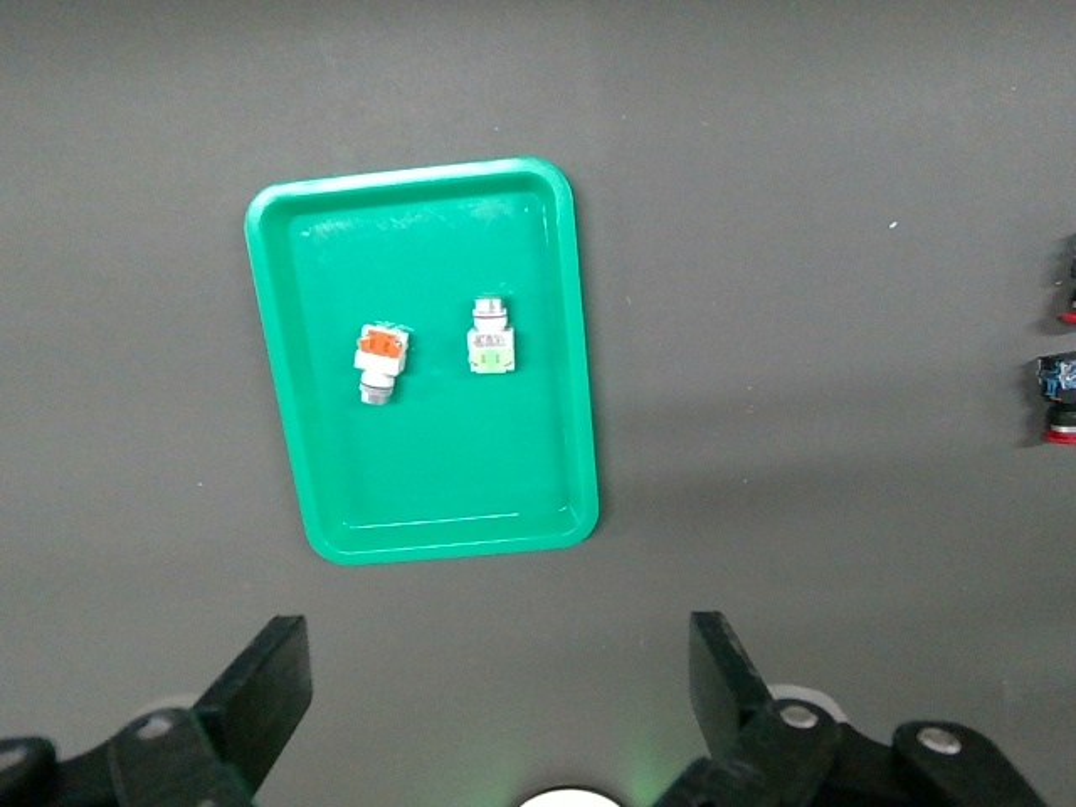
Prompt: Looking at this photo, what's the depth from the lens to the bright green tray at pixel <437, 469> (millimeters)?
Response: Roughly 596 millimeters.

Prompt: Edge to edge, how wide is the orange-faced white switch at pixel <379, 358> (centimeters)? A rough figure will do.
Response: The orange-faced white switch at pixel <379, 358>: about 4 centimeters.

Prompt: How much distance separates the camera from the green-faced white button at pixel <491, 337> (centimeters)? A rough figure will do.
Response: Depth: 54 centimeters.

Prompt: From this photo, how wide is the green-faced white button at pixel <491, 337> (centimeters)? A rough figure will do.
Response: Looks like 4 centimeters.

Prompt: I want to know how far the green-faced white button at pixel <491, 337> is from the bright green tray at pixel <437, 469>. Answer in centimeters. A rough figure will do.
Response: The distance is about 14 centimeters.

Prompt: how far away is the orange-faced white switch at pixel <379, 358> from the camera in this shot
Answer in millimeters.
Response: Looks like 545 millimeters.

